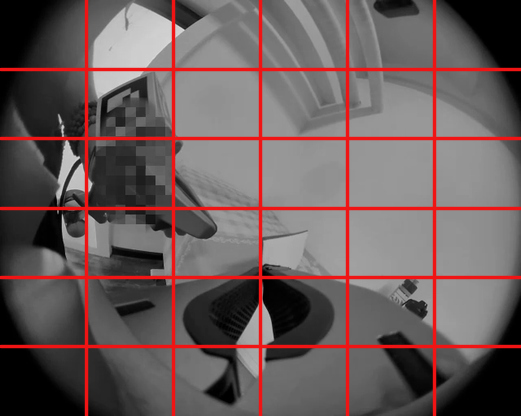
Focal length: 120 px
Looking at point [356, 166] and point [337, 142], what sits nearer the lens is point [356, 166].
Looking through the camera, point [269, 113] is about 730 mm away.
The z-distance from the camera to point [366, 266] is 456 mm.
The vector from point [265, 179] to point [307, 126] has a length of 608 mm.
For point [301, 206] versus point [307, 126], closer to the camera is point [301, 206].
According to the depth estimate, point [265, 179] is 1036 mm from the camera.
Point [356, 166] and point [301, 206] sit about 420 mm from each other.
